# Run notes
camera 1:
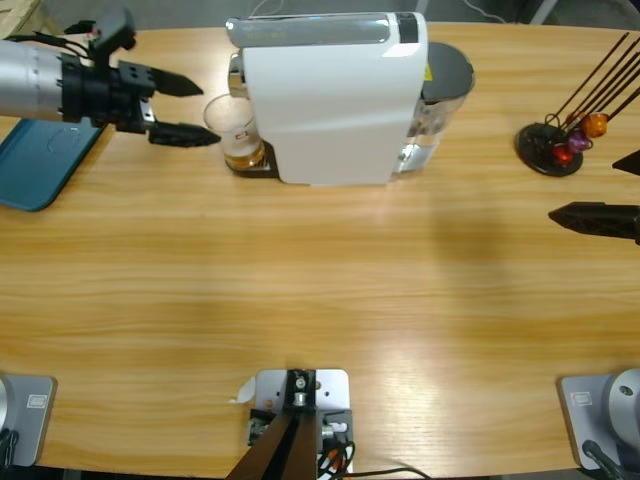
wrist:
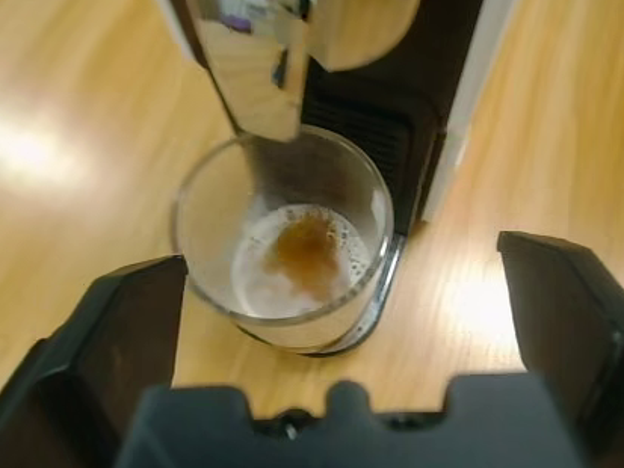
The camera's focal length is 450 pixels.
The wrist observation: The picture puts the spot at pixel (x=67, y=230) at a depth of 28 centimeters.
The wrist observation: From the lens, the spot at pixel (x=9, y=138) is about 31 centimeters away.
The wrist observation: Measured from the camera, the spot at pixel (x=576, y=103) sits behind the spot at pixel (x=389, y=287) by 6 centimeters.
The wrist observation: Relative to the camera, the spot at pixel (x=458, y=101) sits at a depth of 14 centimeters.
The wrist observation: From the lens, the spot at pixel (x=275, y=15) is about 10 centimeters away.
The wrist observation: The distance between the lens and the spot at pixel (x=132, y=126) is 30 centimeters.
